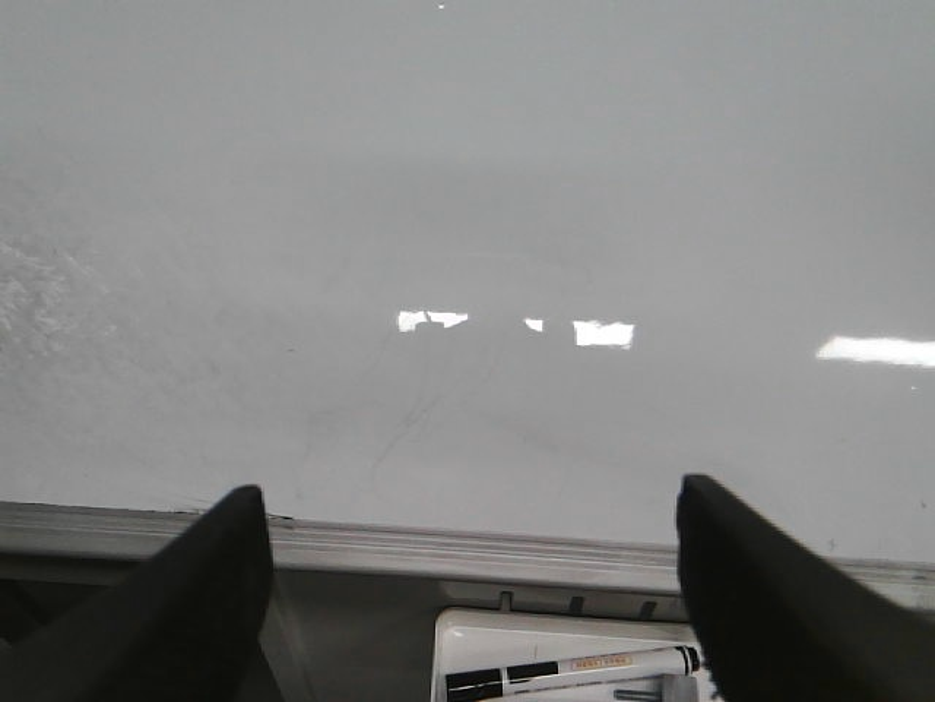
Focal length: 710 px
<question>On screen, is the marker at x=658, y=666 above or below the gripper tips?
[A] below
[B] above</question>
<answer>A</answer>
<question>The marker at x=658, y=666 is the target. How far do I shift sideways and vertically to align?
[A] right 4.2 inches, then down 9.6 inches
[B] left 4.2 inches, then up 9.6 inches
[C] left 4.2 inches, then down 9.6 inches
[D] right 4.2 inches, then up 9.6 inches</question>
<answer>A</answer>
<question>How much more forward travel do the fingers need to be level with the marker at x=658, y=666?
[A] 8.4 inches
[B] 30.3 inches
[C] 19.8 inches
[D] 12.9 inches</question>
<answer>A</answer>
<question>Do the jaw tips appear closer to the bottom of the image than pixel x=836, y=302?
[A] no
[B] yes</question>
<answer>B</answer>
